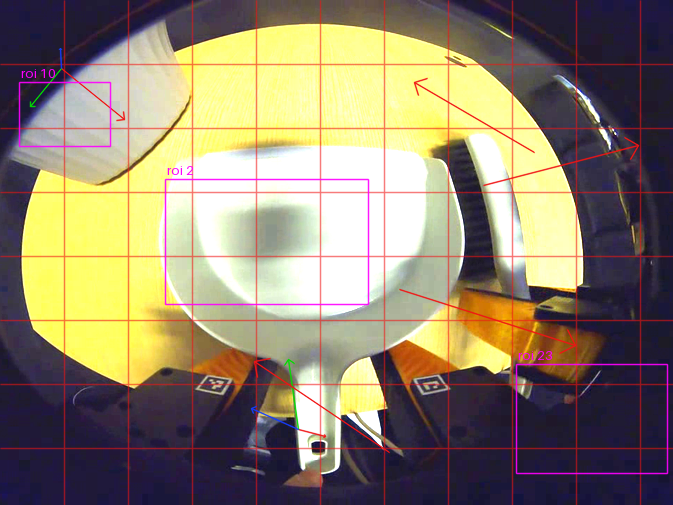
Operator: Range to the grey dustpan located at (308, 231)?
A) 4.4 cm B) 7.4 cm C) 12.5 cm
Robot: C)
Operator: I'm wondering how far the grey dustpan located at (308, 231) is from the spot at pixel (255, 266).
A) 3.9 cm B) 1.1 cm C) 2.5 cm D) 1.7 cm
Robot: A)
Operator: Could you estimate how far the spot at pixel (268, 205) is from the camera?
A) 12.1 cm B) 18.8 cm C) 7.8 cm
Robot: A)
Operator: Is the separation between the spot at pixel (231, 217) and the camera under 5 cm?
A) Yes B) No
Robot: B)
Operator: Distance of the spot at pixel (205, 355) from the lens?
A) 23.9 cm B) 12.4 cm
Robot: B)
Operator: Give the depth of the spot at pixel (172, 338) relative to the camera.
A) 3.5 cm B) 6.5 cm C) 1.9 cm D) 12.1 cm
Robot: D)
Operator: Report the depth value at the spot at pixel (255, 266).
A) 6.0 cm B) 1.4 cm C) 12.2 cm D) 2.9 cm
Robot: C)
